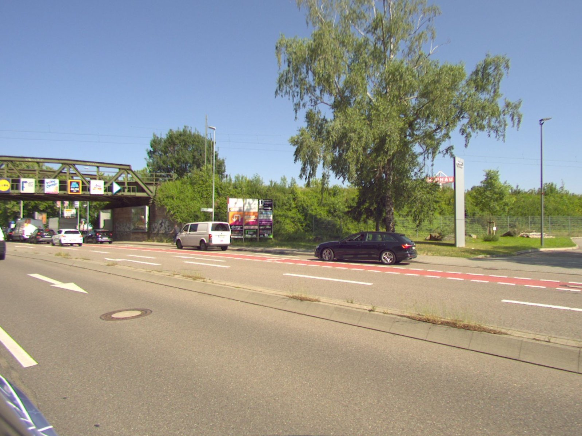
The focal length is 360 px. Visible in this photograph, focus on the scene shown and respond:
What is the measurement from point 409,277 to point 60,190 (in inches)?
1663

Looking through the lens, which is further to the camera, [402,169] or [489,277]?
[402,169]

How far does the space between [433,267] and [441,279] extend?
4771mm

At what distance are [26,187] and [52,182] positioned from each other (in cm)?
249

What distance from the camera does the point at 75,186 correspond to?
4009 cm

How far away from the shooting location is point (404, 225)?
130 ft

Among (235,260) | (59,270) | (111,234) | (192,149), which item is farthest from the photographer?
(192,149)

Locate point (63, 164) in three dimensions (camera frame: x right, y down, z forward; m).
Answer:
(-24.53, -5.62, 40.08)

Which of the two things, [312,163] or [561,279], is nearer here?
[561,279]

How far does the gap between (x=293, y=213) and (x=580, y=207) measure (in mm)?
40273

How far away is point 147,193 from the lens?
4164 centimetres

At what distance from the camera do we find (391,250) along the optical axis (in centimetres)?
1510

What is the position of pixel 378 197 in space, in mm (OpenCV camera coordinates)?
(7303, -1704, 29948)

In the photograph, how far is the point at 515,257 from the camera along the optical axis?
61.9 ft

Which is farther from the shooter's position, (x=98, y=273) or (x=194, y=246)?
(x=194, y=246)

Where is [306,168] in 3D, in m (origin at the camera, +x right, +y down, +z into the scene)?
(0.93, -2.83, 21.15)

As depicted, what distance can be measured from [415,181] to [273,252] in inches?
445

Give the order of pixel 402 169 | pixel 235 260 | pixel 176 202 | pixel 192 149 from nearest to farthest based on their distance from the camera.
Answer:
pixel 235 260 → pixel 402 169 → pixel 176 202 → pixel 192 149

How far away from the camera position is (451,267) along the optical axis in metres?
15.1

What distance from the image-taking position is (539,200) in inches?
1921

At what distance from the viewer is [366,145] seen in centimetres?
1969

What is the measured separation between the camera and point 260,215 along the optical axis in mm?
32466

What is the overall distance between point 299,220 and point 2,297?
31115 millimetres
